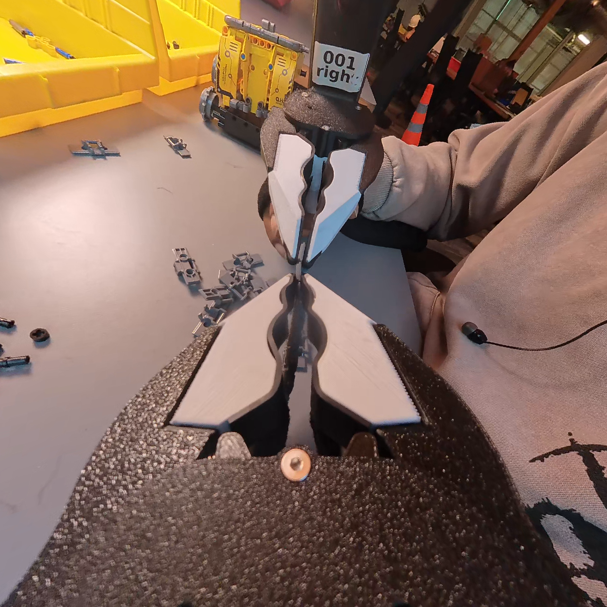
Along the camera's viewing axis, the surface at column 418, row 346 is 27.3 cm out.
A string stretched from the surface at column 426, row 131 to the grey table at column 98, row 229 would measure 397.4 cm.
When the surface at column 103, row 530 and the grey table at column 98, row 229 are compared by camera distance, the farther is the grey table at column 98, row 229.
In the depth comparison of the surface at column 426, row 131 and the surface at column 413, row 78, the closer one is the surface at column 426, row 131.
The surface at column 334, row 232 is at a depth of 16.0 cm.
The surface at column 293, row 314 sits 14.2 cm from the camera.
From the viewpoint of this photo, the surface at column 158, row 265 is 20.7 cm away.
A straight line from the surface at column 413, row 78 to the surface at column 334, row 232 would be 636.6 cm long.
